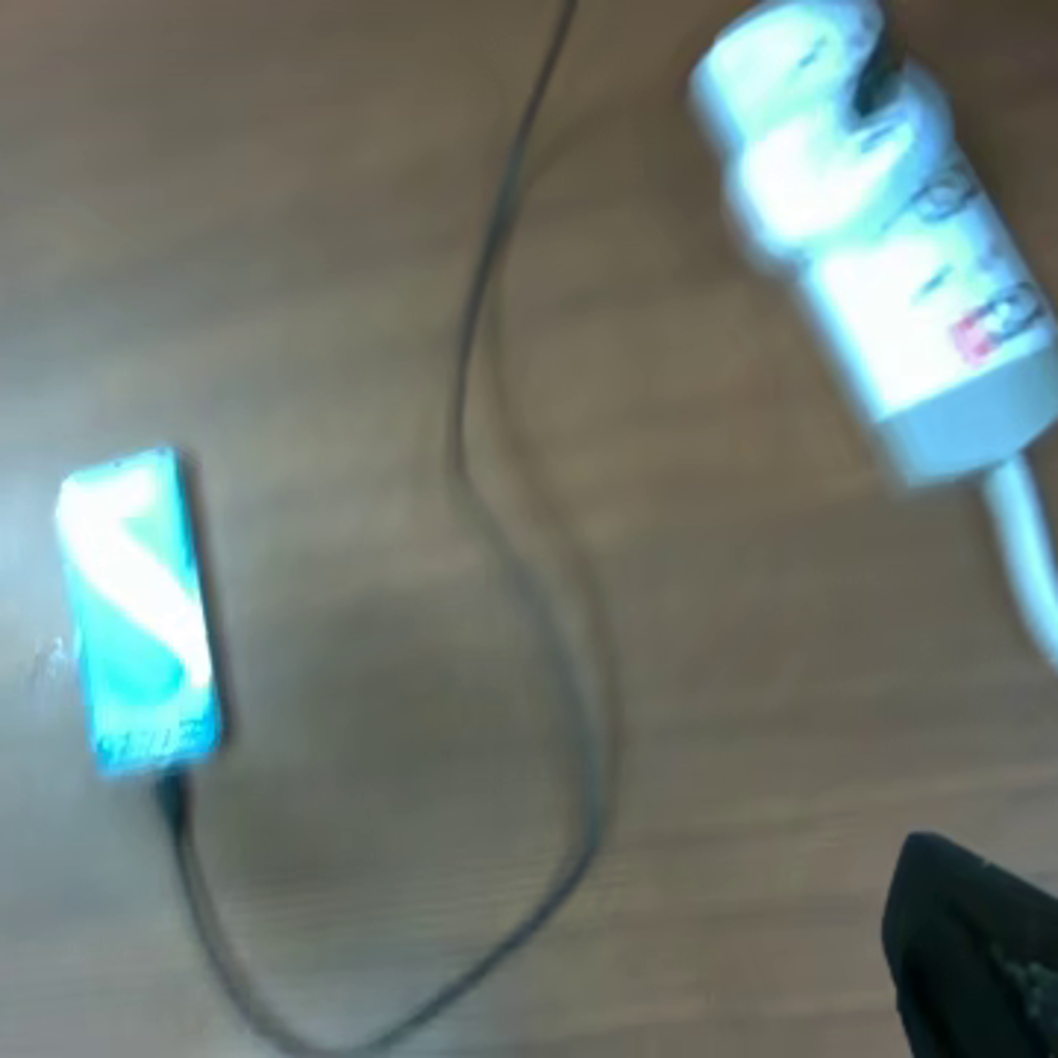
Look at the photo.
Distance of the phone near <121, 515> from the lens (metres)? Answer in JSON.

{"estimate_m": 0.474}

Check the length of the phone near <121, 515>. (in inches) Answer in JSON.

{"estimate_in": 6.0}

